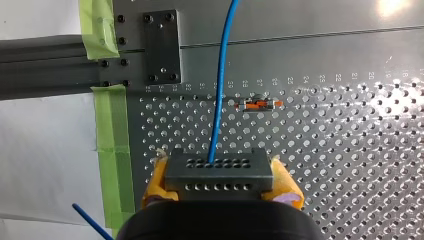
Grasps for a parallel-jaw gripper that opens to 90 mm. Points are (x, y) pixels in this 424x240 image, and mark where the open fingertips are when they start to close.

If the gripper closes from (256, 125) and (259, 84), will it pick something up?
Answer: Yes

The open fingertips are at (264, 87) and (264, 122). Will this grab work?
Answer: Yes

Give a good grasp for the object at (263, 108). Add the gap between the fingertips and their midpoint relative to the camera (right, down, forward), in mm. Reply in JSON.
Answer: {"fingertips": [[259, 87], [260, 122]], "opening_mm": 32, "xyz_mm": [44, -22, 282]}

